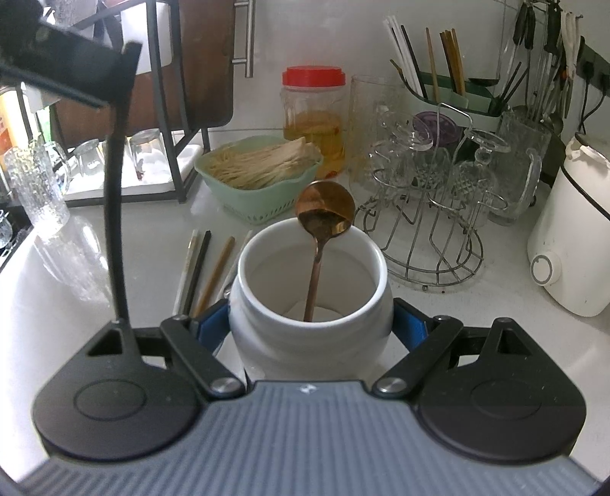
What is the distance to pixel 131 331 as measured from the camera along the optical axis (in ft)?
0.238

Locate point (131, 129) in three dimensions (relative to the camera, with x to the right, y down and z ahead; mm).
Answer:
(-301, -179, 385)

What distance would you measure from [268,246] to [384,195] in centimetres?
26.5

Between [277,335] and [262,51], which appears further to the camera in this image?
[262,51]

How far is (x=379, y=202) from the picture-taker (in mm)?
376

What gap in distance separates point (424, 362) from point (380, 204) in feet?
1.056

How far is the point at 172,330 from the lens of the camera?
0.079m

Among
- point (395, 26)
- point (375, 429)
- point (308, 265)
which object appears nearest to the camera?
point (375, 429)

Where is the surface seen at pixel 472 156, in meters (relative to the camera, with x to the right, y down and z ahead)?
(0.203, -0.098, 0.298)

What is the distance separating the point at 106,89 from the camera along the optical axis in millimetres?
67

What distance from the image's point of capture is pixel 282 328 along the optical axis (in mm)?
92

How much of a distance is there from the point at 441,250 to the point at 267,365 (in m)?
0.273

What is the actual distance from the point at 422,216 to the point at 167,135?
0.346m

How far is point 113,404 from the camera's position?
40 millimetres

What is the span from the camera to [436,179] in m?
0.313

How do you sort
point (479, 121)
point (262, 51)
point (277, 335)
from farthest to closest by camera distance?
point (262, 51)
point (479, 121)
point (277, 335)

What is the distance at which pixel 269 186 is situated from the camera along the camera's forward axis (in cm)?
31.1

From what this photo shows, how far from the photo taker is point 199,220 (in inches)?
13.74

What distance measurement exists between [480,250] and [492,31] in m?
0.403

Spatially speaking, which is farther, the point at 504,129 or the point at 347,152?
the point at 347,152

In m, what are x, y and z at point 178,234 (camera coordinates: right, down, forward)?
(-0.164, 0.000, 0.328)

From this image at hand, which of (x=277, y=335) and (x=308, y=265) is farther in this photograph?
(x=308, y=265)

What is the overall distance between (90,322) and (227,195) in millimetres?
213
